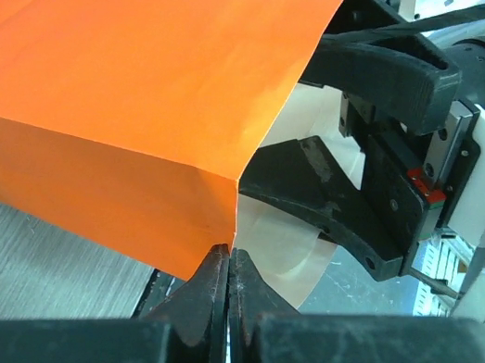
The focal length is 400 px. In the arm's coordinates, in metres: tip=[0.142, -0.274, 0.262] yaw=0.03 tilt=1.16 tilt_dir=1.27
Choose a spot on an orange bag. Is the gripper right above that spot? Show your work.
Orange bag: pixel (93, 90)
Going straight down, the gripper lands at: (174, 255)
Error right in the picture ≈ -0.044 m
Error up in the picture ≈ 0.064 m
Picture right, in the arm's axes = (cos(yaw), sin(yaw)) = (cos(0.03), sin(0.03)) = (1.000, 0.030)
Picture up, in the arm's axes = (-sin(yaw), cos(yaw)) = (-0.030, 1.000)
Move = error right × picture right + error up × picture up = -0.044 × (1.000, 0.030) + 0.064 × (-0.030, 1.000) = (-0.046, 0.063) m
Goal = tip + move = (0.142, -0.274) + (-0.046, 0.063) = (0.096, -0.211) m
Length of the move = √((-0.046)² + 0.063²) = 0.078 m
Lined up (within 0.02 m)? 0.078 ≥ 0.02, so no
